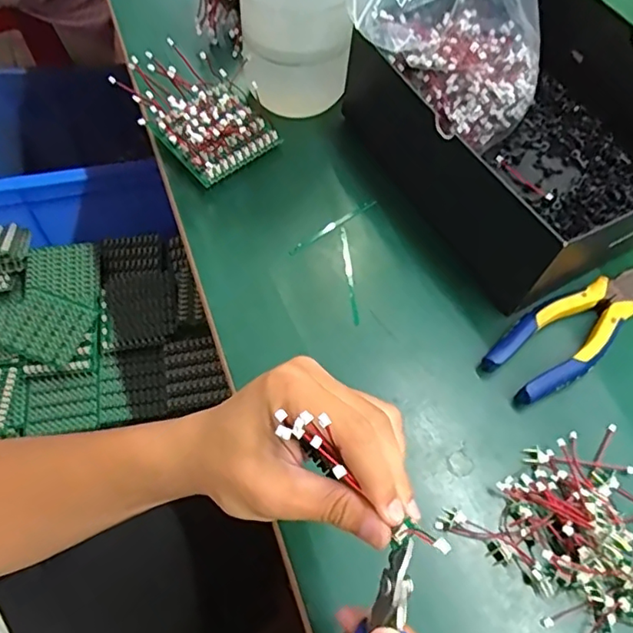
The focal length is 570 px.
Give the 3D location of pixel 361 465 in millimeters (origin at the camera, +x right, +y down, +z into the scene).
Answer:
(19, 64, 243)

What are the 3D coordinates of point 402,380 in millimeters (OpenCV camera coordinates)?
(61, 46, 410)

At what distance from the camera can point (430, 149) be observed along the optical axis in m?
0.473

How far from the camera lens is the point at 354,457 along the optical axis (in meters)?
0.244

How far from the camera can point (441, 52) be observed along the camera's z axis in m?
0.433

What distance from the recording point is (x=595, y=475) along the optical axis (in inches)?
14.70

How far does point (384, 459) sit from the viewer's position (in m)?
0.247

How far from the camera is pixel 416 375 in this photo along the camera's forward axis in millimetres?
413

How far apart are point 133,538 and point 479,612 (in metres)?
0.318

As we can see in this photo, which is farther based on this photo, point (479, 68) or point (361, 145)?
point (361, 145)

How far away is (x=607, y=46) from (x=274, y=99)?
0.895ft

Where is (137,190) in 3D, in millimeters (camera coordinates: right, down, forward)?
(-248, -174, 782)

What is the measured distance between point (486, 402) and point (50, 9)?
1222 millimetres

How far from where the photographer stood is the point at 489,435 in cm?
39.1

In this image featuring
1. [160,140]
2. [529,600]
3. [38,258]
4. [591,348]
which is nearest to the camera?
[529,600]

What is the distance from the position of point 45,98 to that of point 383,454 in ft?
3.616

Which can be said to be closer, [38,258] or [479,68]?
[479,68]

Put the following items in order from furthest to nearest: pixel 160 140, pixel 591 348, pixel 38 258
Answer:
pixel 38 258 > pixel 160 140 > pixel 591 348

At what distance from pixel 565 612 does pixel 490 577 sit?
0.149ft

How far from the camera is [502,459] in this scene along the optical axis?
38.1 centimetres

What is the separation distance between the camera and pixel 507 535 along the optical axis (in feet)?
1.166

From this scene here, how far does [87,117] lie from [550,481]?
3.652ft

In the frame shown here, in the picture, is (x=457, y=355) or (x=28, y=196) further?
(x=28, y=196)
